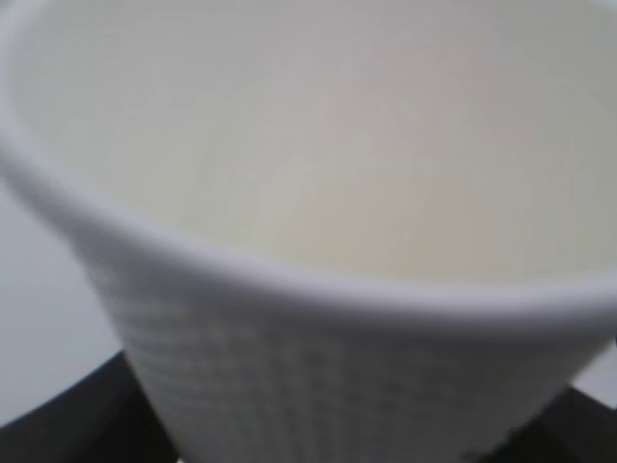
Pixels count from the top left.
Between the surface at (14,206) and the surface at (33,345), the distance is 0.175 meters.
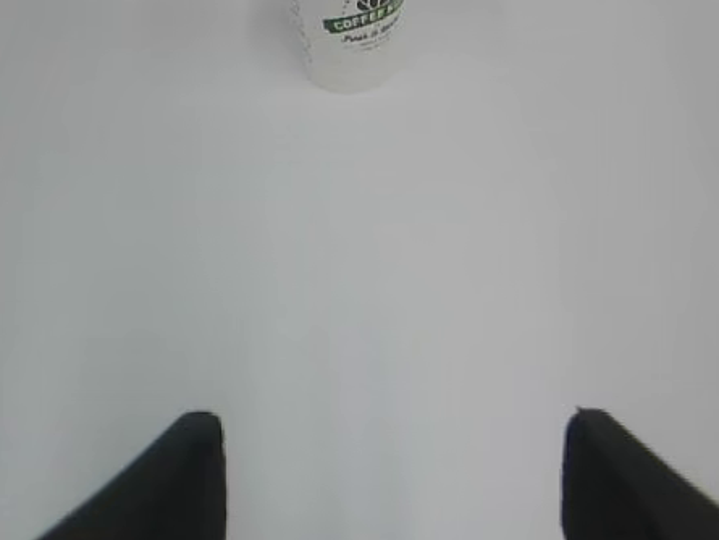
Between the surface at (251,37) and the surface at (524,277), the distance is 0.253 meters.
